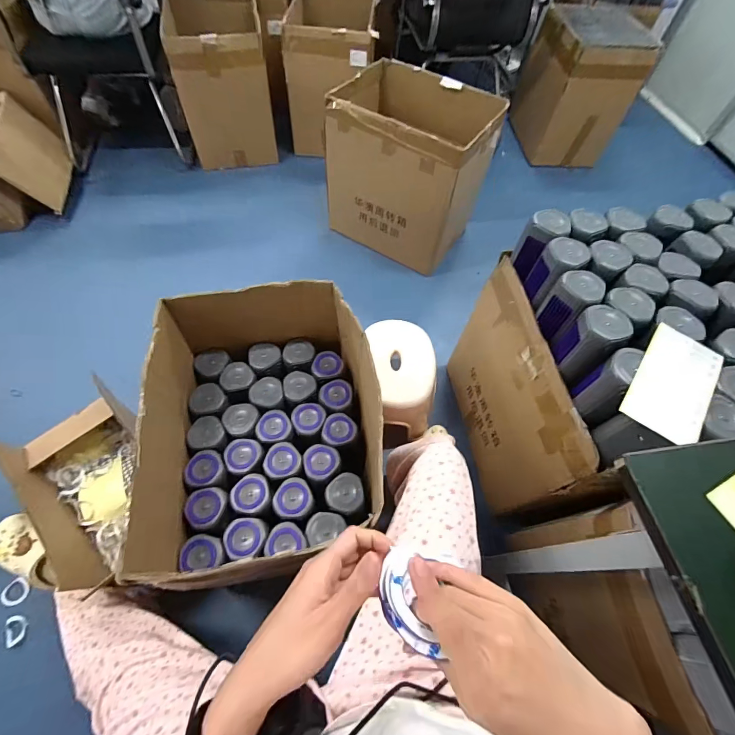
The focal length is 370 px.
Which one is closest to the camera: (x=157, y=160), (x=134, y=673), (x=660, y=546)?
(x=660, y=546)

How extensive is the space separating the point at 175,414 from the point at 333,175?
108.5cm

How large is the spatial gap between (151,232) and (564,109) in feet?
6.769

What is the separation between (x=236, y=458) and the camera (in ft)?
2.565

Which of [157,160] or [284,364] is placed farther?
[157,160]

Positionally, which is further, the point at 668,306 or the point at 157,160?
the point at 157,160

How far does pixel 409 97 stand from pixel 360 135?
32.3 centimetres

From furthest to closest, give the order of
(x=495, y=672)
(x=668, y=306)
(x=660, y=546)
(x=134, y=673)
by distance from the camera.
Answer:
(x=668, y=306)
(x=134, y=673)
(x=660, y=546)
(x=495, y=672)

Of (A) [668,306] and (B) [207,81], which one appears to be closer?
(A) [668,306]

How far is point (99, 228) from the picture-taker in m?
1.650

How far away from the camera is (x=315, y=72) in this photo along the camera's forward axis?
5.292ft

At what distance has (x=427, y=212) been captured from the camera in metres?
1.306

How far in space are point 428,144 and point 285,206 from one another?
962 millimetres

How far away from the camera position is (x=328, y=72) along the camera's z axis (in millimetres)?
1607

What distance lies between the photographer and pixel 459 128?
1.338m

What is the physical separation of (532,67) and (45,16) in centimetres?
221.1

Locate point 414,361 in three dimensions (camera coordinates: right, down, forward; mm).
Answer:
(136, -18, 1053)

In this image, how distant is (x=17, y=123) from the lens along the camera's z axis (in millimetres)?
1453

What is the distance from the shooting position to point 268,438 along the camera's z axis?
81.1 centimetres

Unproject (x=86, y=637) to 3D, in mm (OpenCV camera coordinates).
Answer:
(-507, 488, 662)

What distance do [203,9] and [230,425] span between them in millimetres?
1888

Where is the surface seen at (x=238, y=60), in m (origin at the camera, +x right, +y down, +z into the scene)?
(-0.525, -1.252, 1.495)

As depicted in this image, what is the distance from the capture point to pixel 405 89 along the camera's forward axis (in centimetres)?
135.6
